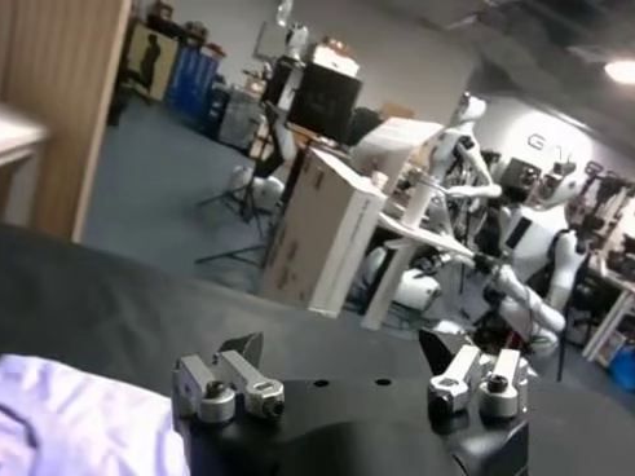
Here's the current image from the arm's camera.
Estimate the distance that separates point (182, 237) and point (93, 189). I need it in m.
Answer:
The straight-line distance between point (182, 237) and point (93, 189) is 0.72 m.
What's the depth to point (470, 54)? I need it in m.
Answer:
The range from the camera to point (470, 54) is 6.14 m.
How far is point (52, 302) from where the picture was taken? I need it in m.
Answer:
The distance between the lens and point (52, 302) is 0.42 m.
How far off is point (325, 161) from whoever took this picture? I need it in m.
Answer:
Point (325, 161) lies at roughly 1.63 m from the camera.
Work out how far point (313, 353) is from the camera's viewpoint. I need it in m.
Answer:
The image puts point (313, 353) at a depth of 0.51 m.
